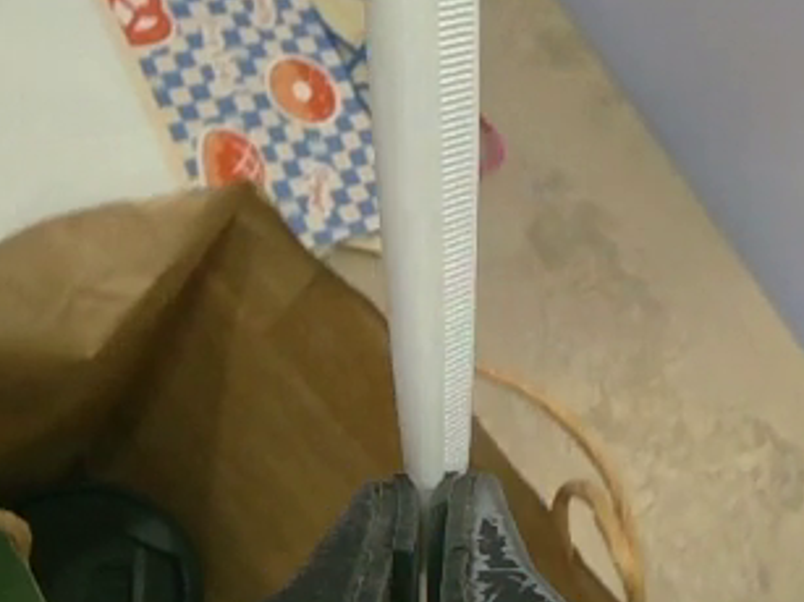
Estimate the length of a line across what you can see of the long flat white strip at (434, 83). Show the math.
Actual span ≈ 1.1 cm
Opposite edges: (370, 83), (477, 83)
Apparent span = 477 - 370 = 107 px
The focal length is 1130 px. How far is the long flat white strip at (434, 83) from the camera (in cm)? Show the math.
Depth = focal length * actual span / apparent span = 1130 * 1.1 / 107 = 11.6 cm
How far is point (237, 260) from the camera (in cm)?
34.9
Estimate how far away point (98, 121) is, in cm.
61.0
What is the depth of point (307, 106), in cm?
68.5
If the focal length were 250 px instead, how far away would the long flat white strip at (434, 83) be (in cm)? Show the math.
Depth = focal length * actual span / apparent span = 250 * 1.1 / 107 = 2.6 cm
